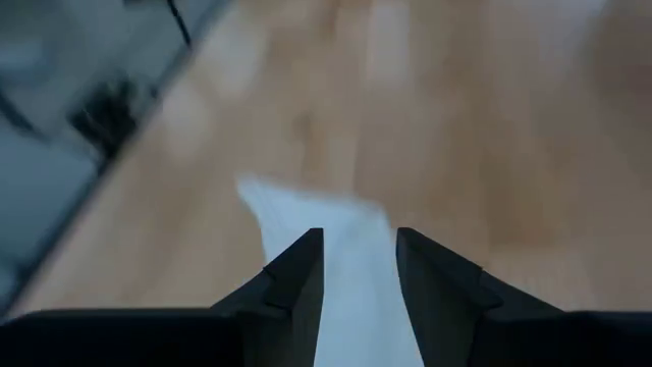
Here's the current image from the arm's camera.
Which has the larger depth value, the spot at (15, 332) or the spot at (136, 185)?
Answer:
spot at (136, 185)
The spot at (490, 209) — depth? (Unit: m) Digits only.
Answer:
0.224
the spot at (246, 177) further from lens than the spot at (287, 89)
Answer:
nope
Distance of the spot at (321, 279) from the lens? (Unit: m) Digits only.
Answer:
0.091
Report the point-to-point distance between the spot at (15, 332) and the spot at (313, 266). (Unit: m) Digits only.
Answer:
0.053
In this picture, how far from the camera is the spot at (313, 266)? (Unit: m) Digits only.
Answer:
0.079
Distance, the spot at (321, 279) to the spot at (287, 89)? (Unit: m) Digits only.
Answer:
0.340
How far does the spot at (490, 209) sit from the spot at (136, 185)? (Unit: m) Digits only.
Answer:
0.336
